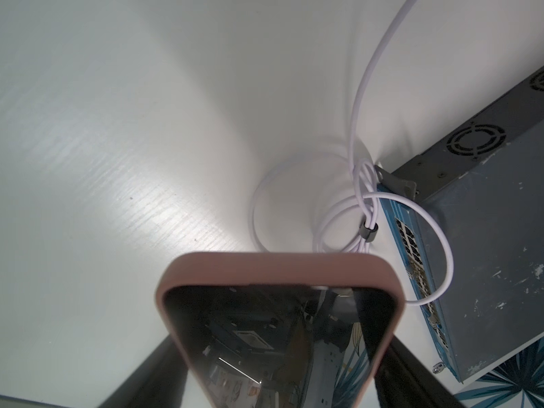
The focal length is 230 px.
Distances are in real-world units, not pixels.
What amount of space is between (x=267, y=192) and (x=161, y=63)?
0.103 metres

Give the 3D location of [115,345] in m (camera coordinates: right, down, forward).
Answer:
(-0.148, 0.126, 0.221)

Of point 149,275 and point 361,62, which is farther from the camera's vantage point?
point 149,275

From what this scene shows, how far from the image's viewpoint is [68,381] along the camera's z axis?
0.749 ft

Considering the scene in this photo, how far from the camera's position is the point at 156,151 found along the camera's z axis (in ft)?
0.496

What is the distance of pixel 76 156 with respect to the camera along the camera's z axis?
5.61 inches

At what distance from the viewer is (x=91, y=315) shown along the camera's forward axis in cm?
19.9

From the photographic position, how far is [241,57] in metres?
0.138

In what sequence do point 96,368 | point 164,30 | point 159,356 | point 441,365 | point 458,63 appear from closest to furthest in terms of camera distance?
point 159,356 → point 164,30 → point 458,63 → point 96,368 → point 441,365

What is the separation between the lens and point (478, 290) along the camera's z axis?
0.257 metres

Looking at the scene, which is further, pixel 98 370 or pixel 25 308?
pixel 98 370

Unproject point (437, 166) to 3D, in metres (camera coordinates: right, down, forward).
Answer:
(0.136, -0.029, 0.182)

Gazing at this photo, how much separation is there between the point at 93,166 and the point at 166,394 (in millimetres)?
132

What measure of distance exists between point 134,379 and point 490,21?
28.2 cm

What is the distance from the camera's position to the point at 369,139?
0.183 metres

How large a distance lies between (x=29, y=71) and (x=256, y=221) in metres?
0.154

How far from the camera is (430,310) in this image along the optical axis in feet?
0.977

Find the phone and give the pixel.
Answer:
(271, 336)
